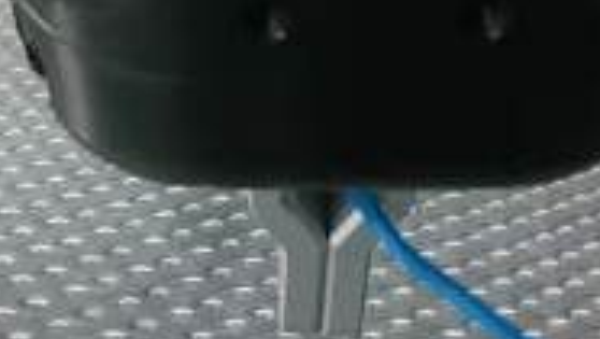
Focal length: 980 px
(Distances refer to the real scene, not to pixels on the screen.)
Input: How far do you reckon the spot at (172, 272) is from the spot at (269, 172)? A rough figure will do.
Output: Approximately 29 cm.
Input: Are the camera and the spot at (269, 172) more than 6.5 cm apart?
Output: Yes
Input: What's the distance from my viewpoint to the spot at (50, 250)? A rough figure will do.
Output: About 37 cm.
Input: From the spot at (166, 230), how far is the spot at (372, 101)? A rough figure will do.
Output: roughly 31 cm
Input: What's the z-distance of the spot at (166, 230) from the camera? A rough figure will do.
Output: The depth is 39 cm.
Input: At what distance from the camera does the spot at (372, 101) appear? A rough figure will do.
Output: Somewhere near 9 cm.
